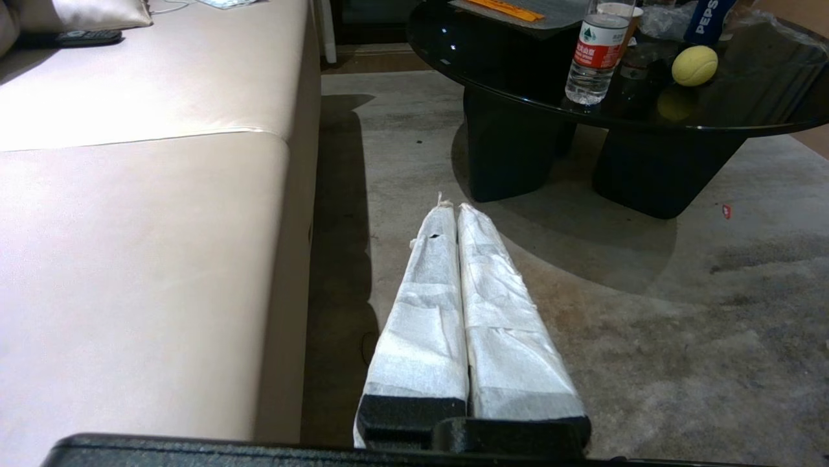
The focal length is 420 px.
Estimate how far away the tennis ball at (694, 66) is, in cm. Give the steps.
Physical size ≈ 6.3 cm
Opposite edges: (686, 49), (703, 83)
Size in the image = √((703 - 686)² + (83 - 49)²) = 38 px
Depth = focal length × physical size / size in the image = 420 × 6.3 / 38 = 69.6 cm
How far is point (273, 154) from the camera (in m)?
0.581
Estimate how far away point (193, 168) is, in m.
0.536
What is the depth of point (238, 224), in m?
0.460
